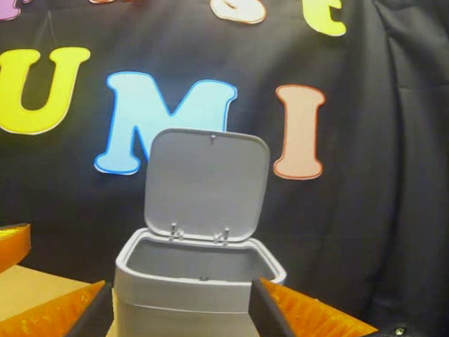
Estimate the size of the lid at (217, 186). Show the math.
Real size ~ 19.1 cm
Endpoints: (146, 180), (263, 190)
Size in pixels = sqrt((263 - 146)**2 + (190 - 180)**2) = 117 px
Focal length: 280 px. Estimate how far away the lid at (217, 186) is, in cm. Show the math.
Distance = focal length * real size / size in pixels = 280 * 19.1 / 117 = 45.7 cm
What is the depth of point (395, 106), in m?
0.75
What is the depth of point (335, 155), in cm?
74.3
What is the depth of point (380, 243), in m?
0.73
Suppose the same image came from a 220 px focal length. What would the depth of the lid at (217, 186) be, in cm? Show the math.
Distance = focal length * real size / size in pixels = 220 * 19.1 / 117 = 35.9 cm
